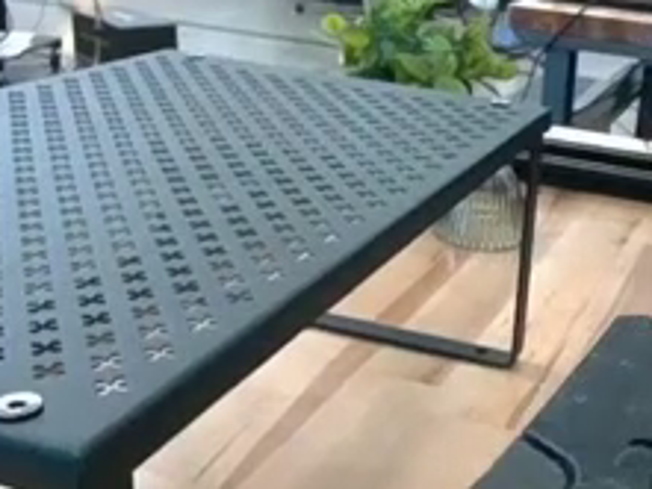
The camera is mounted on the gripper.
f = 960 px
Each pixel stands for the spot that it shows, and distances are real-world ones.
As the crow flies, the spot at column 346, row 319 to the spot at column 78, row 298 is 303 mm.
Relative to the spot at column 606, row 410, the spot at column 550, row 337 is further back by 450 mm.
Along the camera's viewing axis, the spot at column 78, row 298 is 261 mm out.
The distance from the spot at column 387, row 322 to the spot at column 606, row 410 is 475 mm.
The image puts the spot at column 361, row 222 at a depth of 313 mm.
